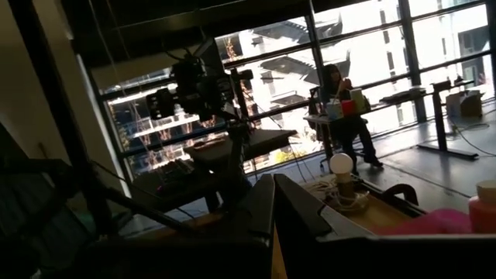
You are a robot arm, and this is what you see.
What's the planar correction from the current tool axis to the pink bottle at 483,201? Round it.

29cm to the right, 14cm down.

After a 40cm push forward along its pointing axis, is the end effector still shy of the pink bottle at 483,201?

No.

